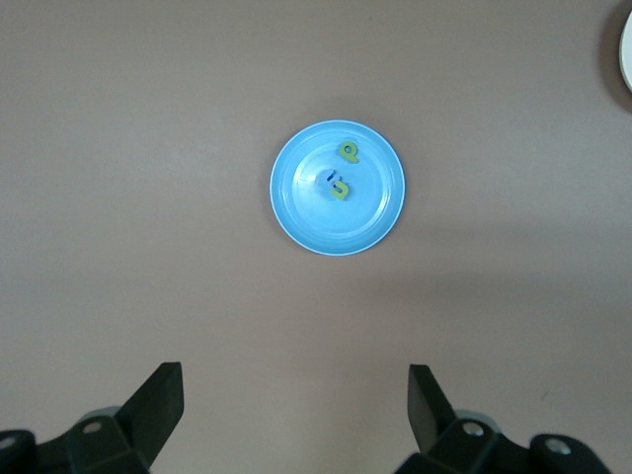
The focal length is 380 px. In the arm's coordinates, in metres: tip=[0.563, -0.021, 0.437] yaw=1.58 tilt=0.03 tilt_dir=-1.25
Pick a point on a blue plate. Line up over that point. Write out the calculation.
Blue plate: at (307, 197)
Spot straight below the gripper: (321, 255)
Offset right in the picture ≈ -0.020 m
Offset up in the picture ≈ 0.087 m
Picture right, in the arm's axes = (cos(yaw), sin(yaw)) = (cos(1.58), sin(1.58)) = (-0.009, 1.000)
Picture up, in the arm's axes = (-sin(yaw), cos(yaw)) = (-1.000, -0.009)
Move = offset right · picture right + offset up · picture up = -0.020 · (-0.009, 1.000) + 0.087 · (-1.000, -0.009) = (-0.087, -0.021) m
Goal = tip + move = (0.563, -0.021) + (-0.087, -0.021) = (0.476, -0.042) m
Length of the move = √((-0.087)² + (-0.021)²) = 0.089 m
Lined up before moving (within 0.02 m)? 0.089 ≥ 0.02, so no
